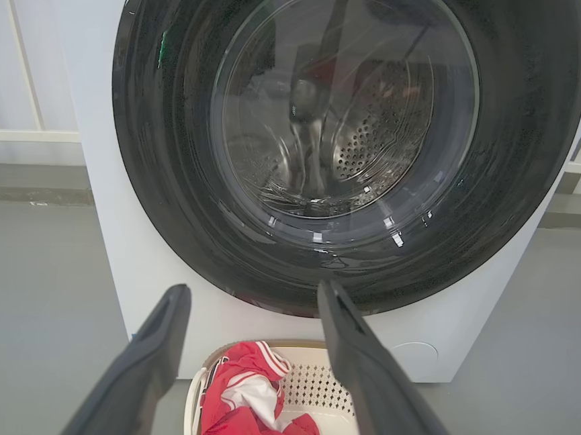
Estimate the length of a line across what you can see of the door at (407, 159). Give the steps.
Real span ≈ 45.2 cm
Opposite edges: (123, 159), (563, 159)
Apparent span = 563 - 123 = 440 px
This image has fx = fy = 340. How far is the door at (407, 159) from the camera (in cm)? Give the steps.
Depth = focal length * real span / apparent span = 340 * 45.2 / 440 = 34.9 cm
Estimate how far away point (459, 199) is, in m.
0.384
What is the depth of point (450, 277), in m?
0.417
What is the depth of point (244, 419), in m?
0.420
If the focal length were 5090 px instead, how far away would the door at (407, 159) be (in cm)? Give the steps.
Depth = focal length * real span / apparent span = 5090 * 45.2 / 440 = 522.9 cm
